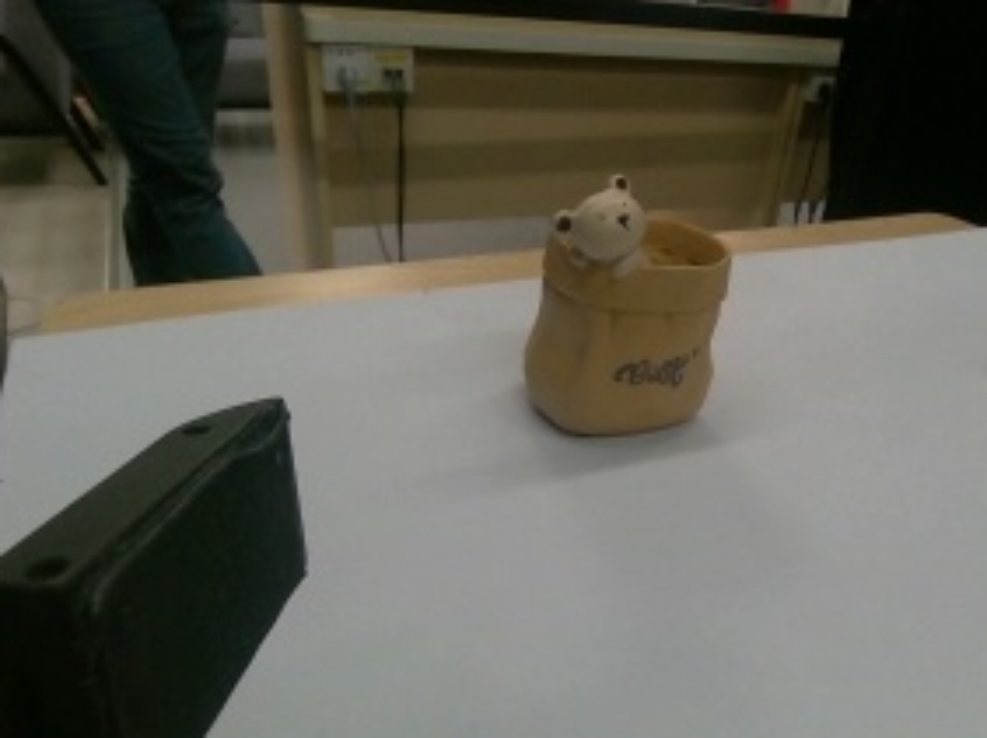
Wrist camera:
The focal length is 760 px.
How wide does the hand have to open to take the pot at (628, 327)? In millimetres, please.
My estimate is 75 millimetres.

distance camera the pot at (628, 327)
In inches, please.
11.9 inches from the camera.

